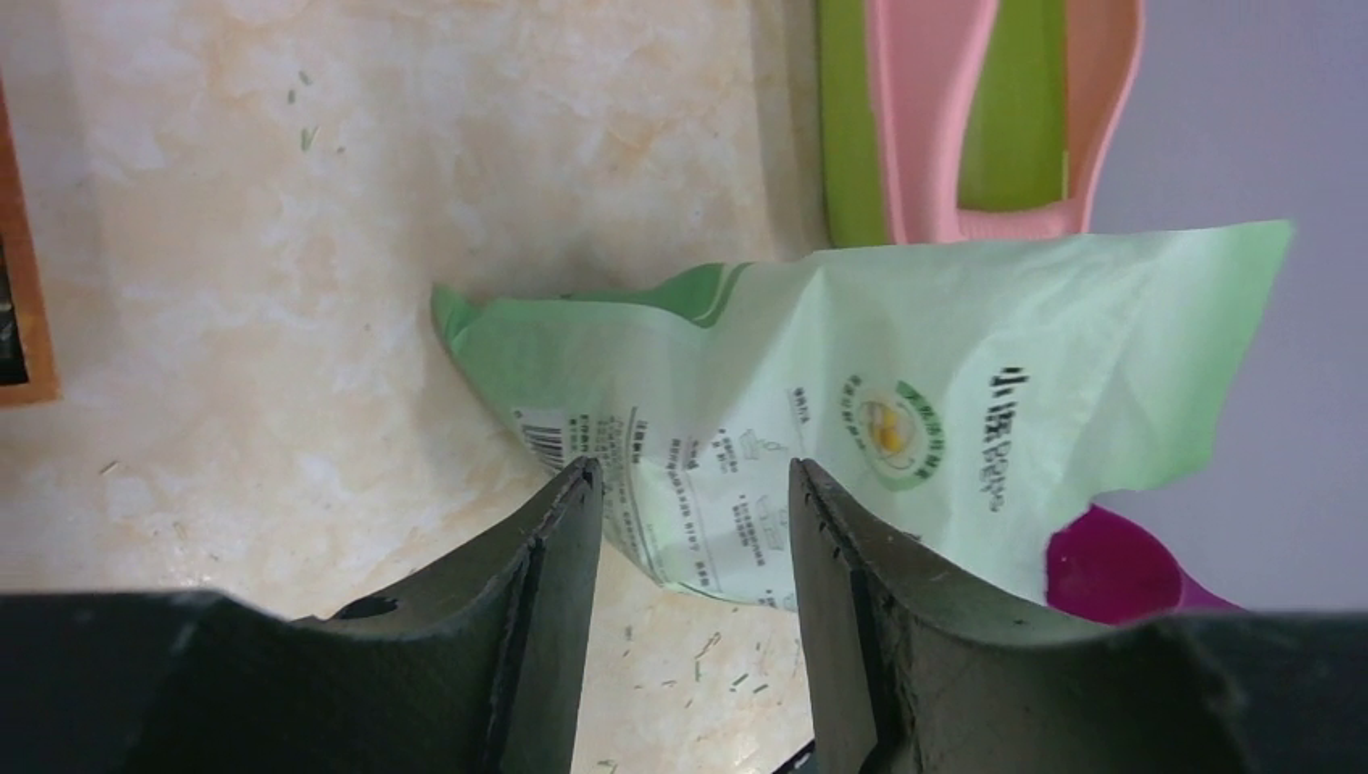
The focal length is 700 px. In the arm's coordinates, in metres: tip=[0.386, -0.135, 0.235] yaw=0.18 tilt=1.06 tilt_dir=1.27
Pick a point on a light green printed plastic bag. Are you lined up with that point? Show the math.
Light green printed plastic bag: at (994, 378)
Going straight down, the gripper lands at: (388, 435)
Offset right in the image ≈ 0.143 m
Offset up in the image ≈ 0.025 m
Image right, in the arm's axes = (cos(yaw), sin(yaw)) = (cos(0.18), sin(0.18)) = (0.984, 0.179)
Image up, in the arm's axes = (-sin(yaw), cos(yaw)) = (-0.179, 0.984)
Move = offset right · image right + offset up · image up = 0.143 · (0.984, 0.179) + 0.025 · (-0.179, 0.984) = (0.136, 0.050) m
Target = tip + move = (0.386, -0.135) + (0.136, 0.050) = (0.522, -0.085) m
Distance to move = √(0.136² + 0.050²) = 0.145 m
Lined up (within 0.02 m)? 0.145 ≥ 0.02, so no
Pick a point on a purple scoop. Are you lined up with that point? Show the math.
Purple scoop: at (1118, 581)
Going straight down, the gripper lands at: (388, 435)
Offset right in the image ≈ 0.249 m
Offset up in the image ≈ -0.064 m
Image right, in the arm's axes = (cos(yaw), sin(yaw)) = (cos(0.18), sin(0.18)) = (0.984, 0.179)
Image up, in the arm's axes = (-sin(yaw), cos(yaw)) = (-0.179, 0.984)
Move = offset right · image right + offset up · image up = 0.249 · (0.984, 0.179) + (-0.064) · (-0.179, 0.984) = (0.256, -0.018) m
Target = tip + move = (0.386, -0.135) + (0.256, -0.018) = (0.642, -0.153) m
Distance to move = √(0.256² + (-0.018)²) = 0.257 m
Lined up (within 0.02 m)? 0.257 ≥ 0.02, so no
